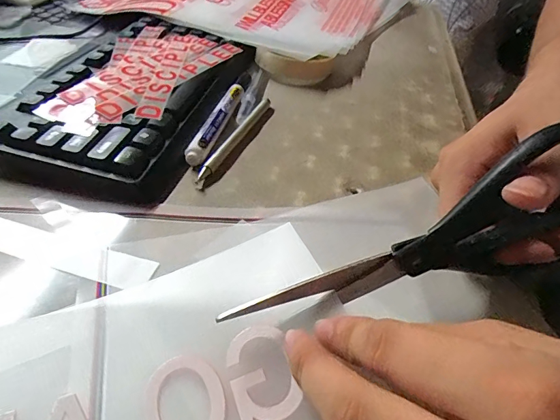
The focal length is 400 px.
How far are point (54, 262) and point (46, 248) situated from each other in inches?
0.44

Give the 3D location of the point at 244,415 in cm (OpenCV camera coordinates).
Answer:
(-1.4, 8.1, 16.4)

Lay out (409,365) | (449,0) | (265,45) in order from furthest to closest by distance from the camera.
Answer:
(449,0) → (265,45) → (409,365)

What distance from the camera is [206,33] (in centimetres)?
40.7

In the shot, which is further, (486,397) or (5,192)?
(5,192)

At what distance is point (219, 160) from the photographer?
0.937ft

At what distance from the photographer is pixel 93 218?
0.23 meters

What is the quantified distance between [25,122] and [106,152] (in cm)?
7.1

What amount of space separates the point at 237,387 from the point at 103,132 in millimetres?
191

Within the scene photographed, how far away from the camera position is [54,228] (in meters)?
0.23

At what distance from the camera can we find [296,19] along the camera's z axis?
0.48 meters

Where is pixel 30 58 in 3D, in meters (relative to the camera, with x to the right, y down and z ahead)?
(-0.242, -0.147, 0.358)

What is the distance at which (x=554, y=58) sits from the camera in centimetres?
25.0

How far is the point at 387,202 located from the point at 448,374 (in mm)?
159

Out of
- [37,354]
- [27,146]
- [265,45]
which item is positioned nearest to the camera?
[37,354]

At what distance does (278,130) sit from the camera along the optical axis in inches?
13.26

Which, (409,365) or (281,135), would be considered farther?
(281,135)

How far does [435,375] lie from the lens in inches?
4.81

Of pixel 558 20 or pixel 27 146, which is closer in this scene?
pixel 27 146

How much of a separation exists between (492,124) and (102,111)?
9.91 inches

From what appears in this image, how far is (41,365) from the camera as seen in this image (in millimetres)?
171

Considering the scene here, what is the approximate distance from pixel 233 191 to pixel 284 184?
0.123ft

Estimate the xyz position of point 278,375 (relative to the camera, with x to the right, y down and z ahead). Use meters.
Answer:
(-0.001, 0.068, 0.171)
